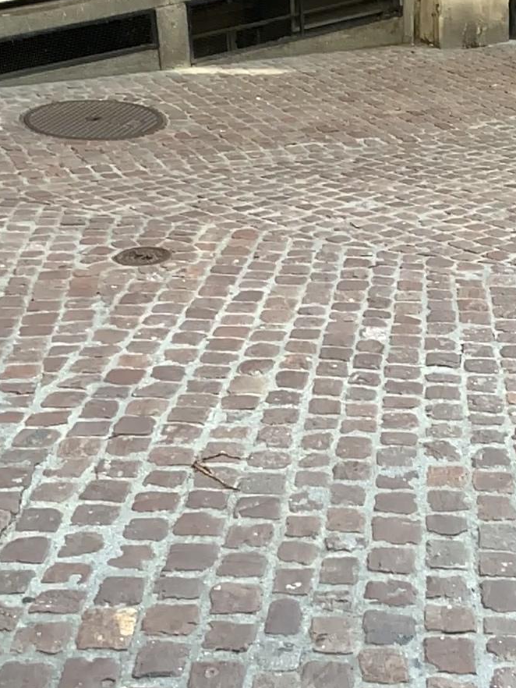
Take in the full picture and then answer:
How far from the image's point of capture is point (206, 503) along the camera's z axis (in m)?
2.73

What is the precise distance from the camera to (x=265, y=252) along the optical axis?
4284 millimetres

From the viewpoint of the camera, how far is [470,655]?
87.9 inches

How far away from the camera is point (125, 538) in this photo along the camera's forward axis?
8.54 feet

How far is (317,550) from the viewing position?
255 centimetres

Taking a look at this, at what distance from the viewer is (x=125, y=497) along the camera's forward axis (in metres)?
2.75

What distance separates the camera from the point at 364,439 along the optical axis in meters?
2.98

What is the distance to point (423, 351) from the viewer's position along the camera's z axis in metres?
3.45

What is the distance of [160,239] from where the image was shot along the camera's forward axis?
442 centimetres
